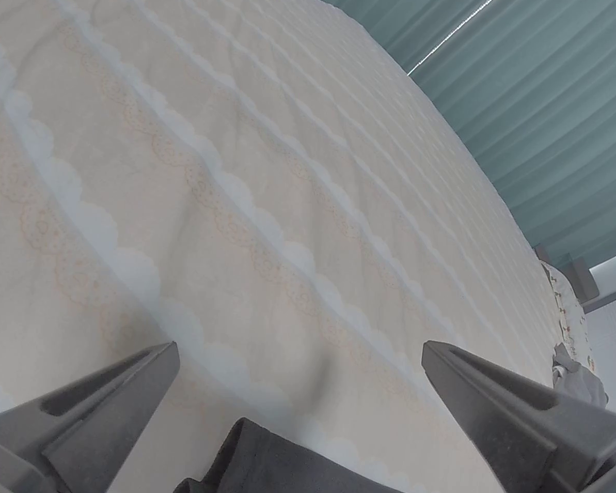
Which is closer to where the photo was taken from, the surface at (157, 322) or the surface at (70, 354)?
The surface at (70, 354)
Distance of the surface at (274, 288) from the lens?
5.9 in
Guess how far the surface at (115, 149) is from the lens.
4.5 in
Measure the straight-line distance from the surface at (70, 354) to the surface at (220, 334).
2.5 in
Please give distance of the surface at (274, 288) from the surface at (157, 322).
2.6 in
